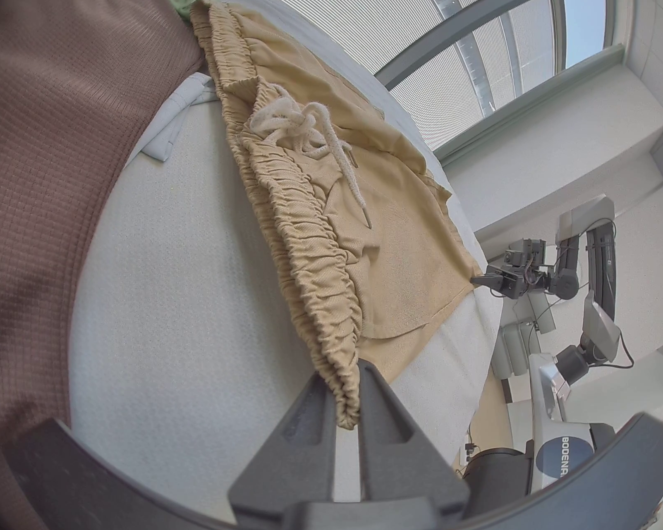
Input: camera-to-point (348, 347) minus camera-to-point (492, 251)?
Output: Approx. -2.02 m.
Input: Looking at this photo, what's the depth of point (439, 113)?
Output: Approx. 1.36 m.
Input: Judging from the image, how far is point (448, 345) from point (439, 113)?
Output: Approx. 1.89 m.
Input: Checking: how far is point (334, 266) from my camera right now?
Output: Approx. 0.09 m.
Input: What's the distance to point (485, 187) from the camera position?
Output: Approx. 1.63 m.
